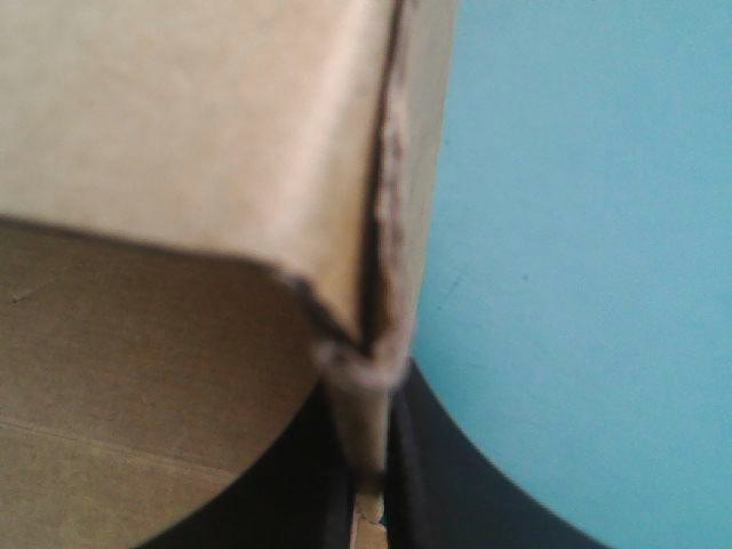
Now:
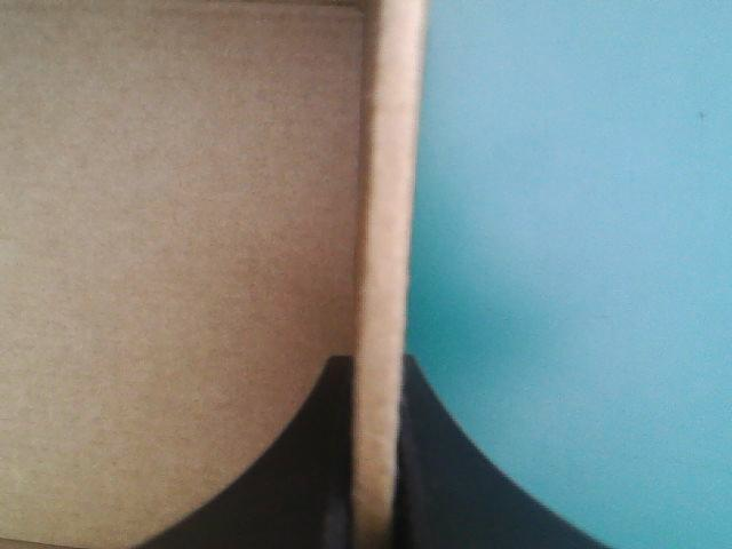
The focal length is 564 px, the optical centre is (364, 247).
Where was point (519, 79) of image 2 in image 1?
out of view
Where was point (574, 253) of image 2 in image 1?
[534, 54]
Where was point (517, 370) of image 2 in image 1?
[505, 119]
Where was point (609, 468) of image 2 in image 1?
[558, 172]
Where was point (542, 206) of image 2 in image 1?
[516, 30]
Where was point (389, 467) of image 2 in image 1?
moved
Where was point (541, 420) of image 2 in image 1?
[519, 146]
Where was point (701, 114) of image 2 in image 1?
out of view
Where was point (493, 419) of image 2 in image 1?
[492, 147]
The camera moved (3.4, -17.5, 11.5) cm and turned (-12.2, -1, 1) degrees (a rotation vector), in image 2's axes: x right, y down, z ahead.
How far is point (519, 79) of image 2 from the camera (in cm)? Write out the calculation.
In image 1: out of view, so can't triangulate
Estimated depth ≈ 16.5 cm
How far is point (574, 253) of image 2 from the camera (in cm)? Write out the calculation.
In image 1: (534, 54)
Lens distortion: small
Without the rotation = (534, 54) rotated by (12.2, 1, -1) degrees = (559, -98)
Parallax in y = -98 - 253 = -351 px
Pixels from centre = -98 - 247 = -345 px
Depth = (focal length * move down - pixels from centre * move ahead) / parallax = (564 * (-17.5) - (-345) * 11.5) / (-351) = (-9870 - (-3967.5)) / (-351) = -5902.5 / (-351) = 16.8 cm
